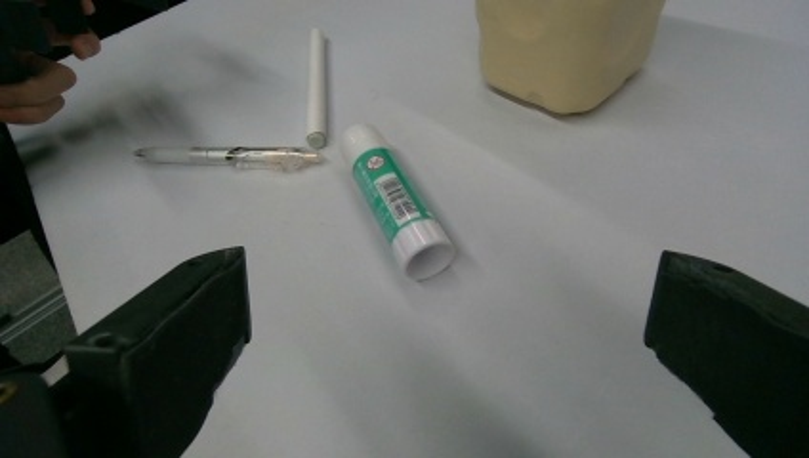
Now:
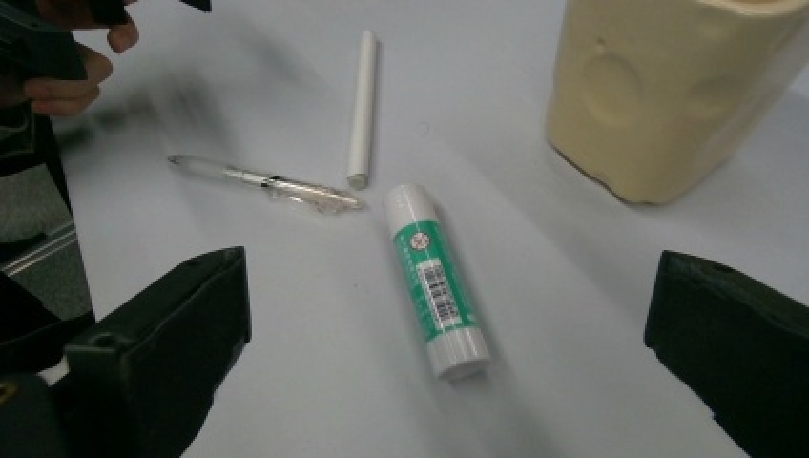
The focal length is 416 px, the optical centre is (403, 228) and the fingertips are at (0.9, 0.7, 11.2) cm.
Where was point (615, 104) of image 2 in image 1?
[529, 17]
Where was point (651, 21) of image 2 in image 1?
out of view
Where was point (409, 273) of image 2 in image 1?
[368, 191]
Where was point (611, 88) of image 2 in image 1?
[523, 4]
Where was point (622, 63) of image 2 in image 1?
out of view
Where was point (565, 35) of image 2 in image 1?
out of view
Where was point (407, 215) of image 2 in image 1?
[362, 147]
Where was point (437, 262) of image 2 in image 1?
[393, 175]
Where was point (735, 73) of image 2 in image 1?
out of view
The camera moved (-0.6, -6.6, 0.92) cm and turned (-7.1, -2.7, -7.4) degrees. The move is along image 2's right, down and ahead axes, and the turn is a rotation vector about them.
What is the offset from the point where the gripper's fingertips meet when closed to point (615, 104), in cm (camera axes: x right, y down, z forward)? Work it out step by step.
In image 1: (529, 17)
Lens distortion: small
Without the rotation = (529, 17) rotated by (7.1, 2.7, 7.4) degrees = (593, -35)
Disparity in y = -35 - 104 = -139 px
Pixels from centre = -35 - 228 = -263 px
Depth = (focal length * move down - pixels from centre * move ahead) / disparity = (416 * (-6.6) - (-263) * 0.92) / (-139) = (-2745.6 - (-241.96)) / (-139) = -2503.64 / (-139) = 18.0 cm
Right of the camera = (x - centre x) * depth / focal length = (615 - 403) * 18.0 / 416 = 9.2 cm
Down from the camera = (y - centre y) * depth / focal length = (104 - 228) * 18.0 / 416 = -5.4 cm
Offset = (right, down, depth) - fingertips = (9.2, -5.4, 18.0) - (0.9, 0.7, 11.2) = (8.3, -6.1, 6.8) cm
If I closed now, would that point be between the fingertips? no
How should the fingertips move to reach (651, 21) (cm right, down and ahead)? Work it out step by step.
In image 1: out of view, so can't triangulate
Depth by eye ≈ 14.6 cm
Right of the camera = (x - centre x) * depth / focal length = (651 - 403) * 14.6 / 416 = 8.7 cm
Down from the camera = (y - centre y) * depth / focal length = (21 - 228) * 14.6 / 416 = -7.3 cm
Offset = (right, down, depth) - fingertips = (8.7, -7.3, 14.6) - (0.9, 0.7, 11.2) = (7.8, -8.0, 3.4) cm
If I closed now, would that point be between the fingertips? no
